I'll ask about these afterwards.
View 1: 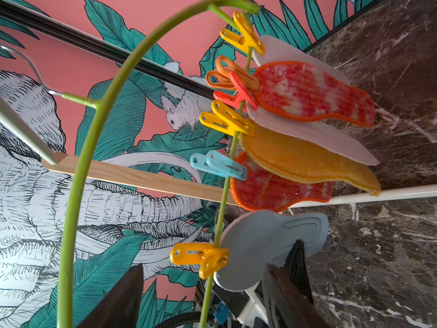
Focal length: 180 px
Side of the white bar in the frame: right.
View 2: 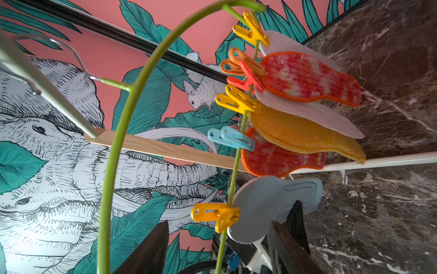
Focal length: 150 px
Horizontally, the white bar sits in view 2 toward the right.
